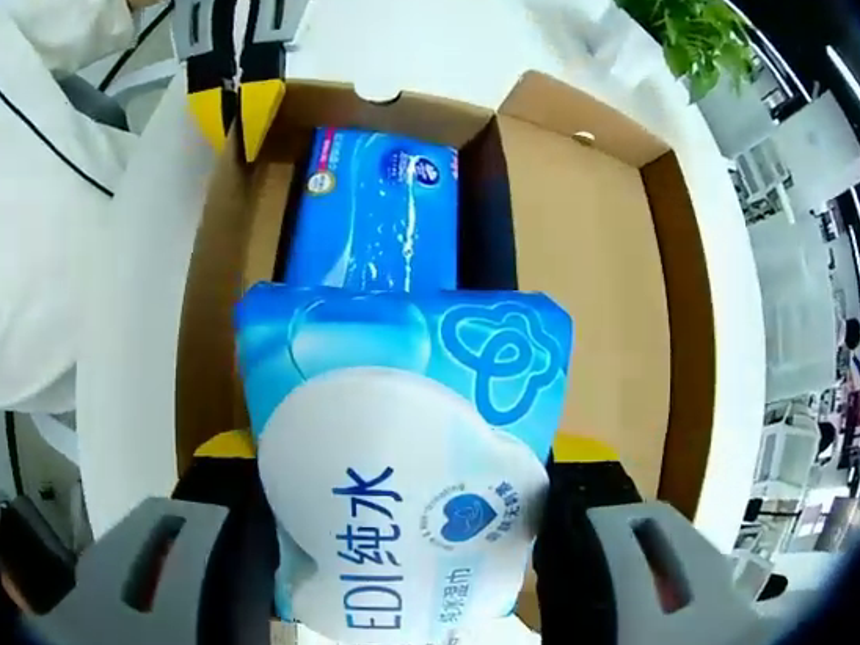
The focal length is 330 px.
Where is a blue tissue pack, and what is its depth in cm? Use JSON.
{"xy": [377, 207], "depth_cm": 18.4}
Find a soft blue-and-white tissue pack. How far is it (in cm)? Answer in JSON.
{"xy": [405, 410], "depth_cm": 6.6}
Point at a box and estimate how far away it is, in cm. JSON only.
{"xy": [576, 211], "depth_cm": 17.7}
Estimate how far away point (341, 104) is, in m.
0.18
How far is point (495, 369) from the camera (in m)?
0.07
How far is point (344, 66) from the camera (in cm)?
28.2
